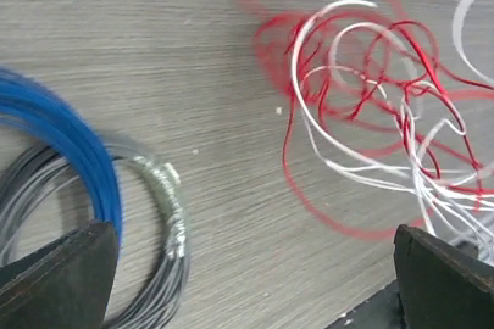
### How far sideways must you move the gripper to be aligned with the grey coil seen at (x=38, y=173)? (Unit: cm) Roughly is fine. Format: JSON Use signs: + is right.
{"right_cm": -10}

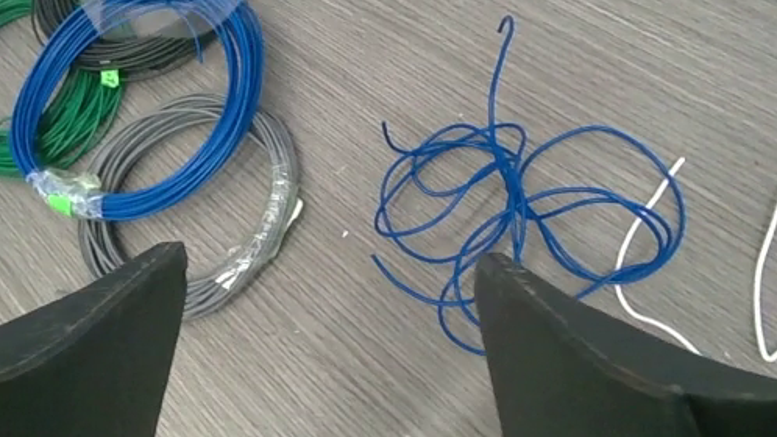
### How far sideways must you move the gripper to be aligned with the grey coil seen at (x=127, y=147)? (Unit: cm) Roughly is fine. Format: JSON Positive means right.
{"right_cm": -11}

